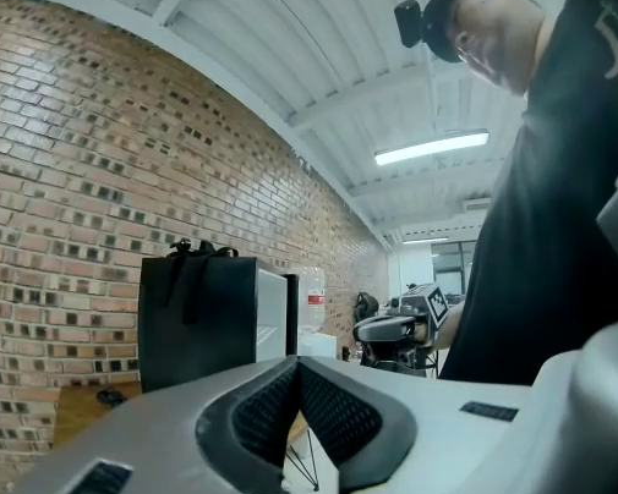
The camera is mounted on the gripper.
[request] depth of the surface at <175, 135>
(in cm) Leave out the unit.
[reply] 74
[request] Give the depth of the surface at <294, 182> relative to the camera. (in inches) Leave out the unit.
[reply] 64
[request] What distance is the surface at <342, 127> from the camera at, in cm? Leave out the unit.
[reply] 186
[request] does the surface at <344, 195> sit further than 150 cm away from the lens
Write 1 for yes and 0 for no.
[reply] 1
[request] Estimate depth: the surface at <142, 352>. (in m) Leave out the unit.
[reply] 0.34
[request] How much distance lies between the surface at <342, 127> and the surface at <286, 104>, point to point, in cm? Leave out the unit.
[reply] 63
